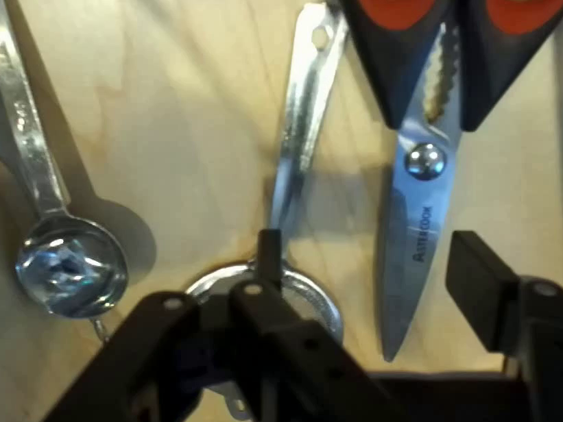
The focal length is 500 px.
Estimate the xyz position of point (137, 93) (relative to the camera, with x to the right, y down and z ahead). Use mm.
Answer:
(-54, -44, 186)

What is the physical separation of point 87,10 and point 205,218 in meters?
0.089

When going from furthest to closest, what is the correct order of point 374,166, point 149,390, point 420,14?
point 374,166
point 420,14
point 149,390

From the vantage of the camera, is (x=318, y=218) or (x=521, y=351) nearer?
(x=521, y=351)

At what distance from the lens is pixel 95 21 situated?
17.4cm

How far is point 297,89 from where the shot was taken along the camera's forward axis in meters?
0.184

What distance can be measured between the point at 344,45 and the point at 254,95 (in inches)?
1.46

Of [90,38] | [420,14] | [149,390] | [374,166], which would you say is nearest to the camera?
[149,390]

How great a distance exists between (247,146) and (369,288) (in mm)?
86

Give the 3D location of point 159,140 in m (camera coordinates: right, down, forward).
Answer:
(-0.047, -0.028, 0.194)

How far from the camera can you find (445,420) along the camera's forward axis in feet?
0.282

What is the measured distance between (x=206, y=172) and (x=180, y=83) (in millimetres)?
36

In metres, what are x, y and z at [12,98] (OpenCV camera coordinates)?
(-0.095, -0.040, 0.176)

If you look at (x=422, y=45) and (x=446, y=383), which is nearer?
(x=446, y=383)

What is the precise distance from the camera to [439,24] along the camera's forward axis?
16.0cm

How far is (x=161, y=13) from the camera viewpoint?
0.174 m

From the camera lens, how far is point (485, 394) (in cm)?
9.2

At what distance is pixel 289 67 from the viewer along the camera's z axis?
18.3 cm

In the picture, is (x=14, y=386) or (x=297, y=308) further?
(x=297, y=308)

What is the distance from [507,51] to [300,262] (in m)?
0.114

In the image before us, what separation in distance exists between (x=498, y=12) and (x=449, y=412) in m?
0.125

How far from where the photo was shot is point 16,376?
0.189 metres

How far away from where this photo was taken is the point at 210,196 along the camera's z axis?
0.672 ft
